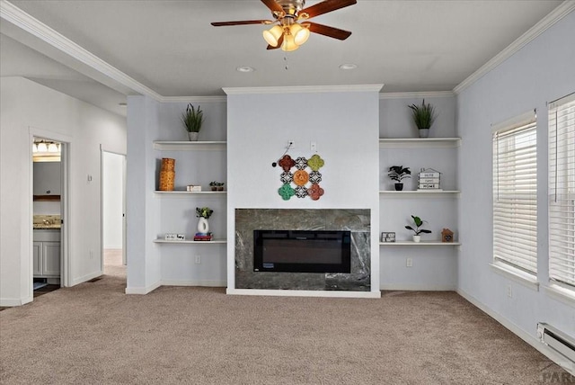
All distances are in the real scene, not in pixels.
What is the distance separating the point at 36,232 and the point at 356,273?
15.1 feet

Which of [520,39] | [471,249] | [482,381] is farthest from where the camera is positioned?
[471,249]

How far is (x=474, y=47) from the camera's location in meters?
3.80

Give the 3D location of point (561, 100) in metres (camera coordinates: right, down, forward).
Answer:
(1.99, -0.67, 3.02)

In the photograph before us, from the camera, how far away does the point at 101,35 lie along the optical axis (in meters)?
3.49

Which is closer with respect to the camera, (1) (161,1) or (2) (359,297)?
(1) (161,1)

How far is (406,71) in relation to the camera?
14.9 ft

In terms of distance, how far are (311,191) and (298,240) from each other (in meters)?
0.65

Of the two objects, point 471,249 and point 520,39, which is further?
point 471,249

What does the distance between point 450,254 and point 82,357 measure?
4371 millimetres

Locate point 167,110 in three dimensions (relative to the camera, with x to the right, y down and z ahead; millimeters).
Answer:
(-1691, -1159, 5855)

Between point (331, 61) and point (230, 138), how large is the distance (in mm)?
1729

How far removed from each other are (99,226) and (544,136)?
6034mm

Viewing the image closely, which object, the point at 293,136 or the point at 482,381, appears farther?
the point at 293,136

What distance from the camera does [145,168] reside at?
5324 mm

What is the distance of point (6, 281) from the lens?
4.84 metres

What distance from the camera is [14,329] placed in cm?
392

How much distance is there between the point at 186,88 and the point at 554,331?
4.59 m

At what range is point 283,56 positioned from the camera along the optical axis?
4.05m

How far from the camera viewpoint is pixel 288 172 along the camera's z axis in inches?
207

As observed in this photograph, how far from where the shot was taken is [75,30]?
338 cm

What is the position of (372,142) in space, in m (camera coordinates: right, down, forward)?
(1.05, -0.62, 5.16)

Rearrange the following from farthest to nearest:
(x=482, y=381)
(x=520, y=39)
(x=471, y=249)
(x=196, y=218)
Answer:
(x=196, y=218), (x=471, y=249), (x=520, y=39), (x=482, y=381)
